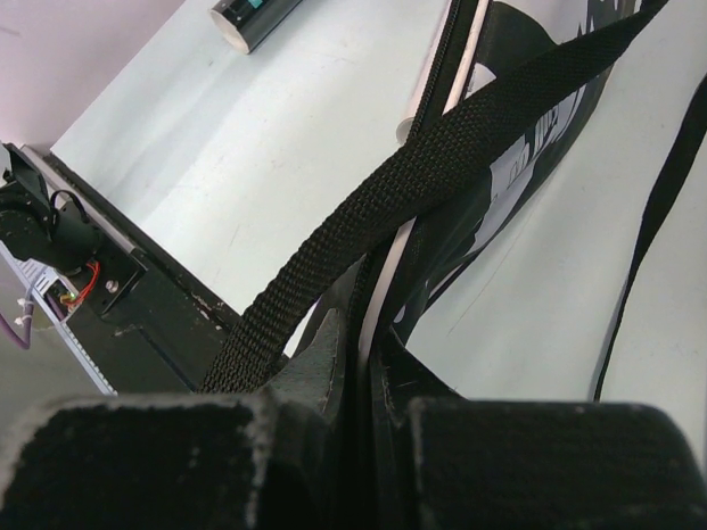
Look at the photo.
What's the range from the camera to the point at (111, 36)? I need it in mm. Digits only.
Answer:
737
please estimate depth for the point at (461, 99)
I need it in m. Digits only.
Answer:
0.127
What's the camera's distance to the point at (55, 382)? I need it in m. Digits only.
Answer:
0.497
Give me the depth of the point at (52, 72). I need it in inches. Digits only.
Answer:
27.8
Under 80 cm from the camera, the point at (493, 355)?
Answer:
Yes.
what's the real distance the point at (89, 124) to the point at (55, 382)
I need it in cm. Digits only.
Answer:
40.3
